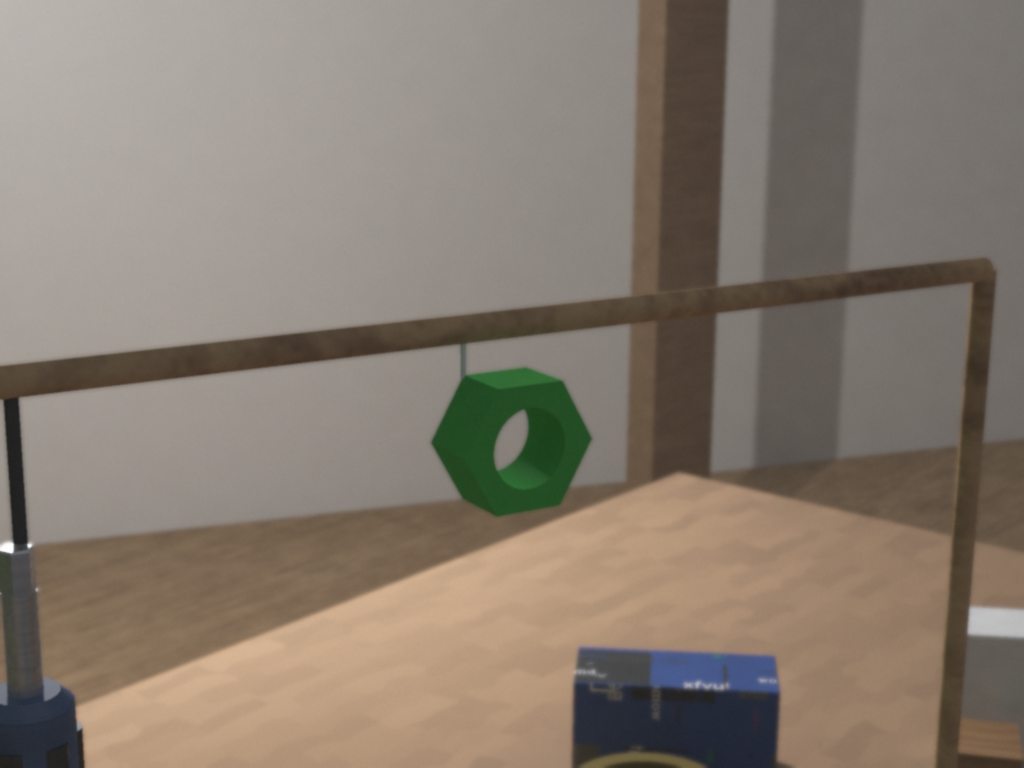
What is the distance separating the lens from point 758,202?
3783mm

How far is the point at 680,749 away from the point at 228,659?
1.270 ft

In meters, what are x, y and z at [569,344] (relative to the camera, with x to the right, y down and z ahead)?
(0.129, -0.089, 3.694)

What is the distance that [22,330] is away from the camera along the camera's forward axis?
10.694 feet

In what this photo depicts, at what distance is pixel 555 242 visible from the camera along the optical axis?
3625 millimetres

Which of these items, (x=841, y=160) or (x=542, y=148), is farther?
(x=841, y=160)

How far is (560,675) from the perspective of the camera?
123.2 cm

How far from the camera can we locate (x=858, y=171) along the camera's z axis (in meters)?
3.86

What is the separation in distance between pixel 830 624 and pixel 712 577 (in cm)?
13.5

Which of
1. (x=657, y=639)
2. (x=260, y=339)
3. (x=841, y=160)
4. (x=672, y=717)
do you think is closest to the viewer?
(x=260, y=339)

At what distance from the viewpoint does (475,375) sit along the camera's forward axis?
405 millimetres

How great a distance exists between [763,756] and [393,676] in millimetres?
311

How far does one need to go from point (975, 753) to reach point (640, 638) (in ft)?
1.15

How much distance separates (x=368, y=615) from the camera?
1344 mm

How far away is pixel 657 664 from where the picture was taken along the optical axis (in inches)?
42.06

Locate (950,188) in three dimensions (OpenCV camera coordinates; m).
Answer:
(1.057, -0.471, 3.961)

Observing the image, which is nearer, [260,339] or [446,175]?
[260,339]
